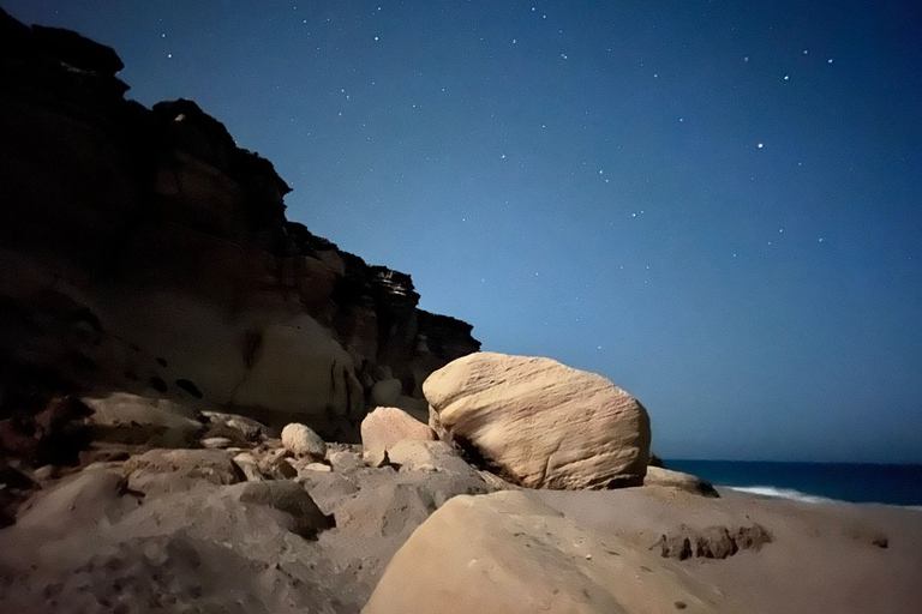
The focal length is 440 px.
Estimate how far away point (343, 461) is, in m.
4.902
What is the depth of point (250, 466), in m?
3.820
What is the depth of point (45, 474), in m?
3.166
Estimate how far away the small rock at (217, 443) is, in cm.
478.9
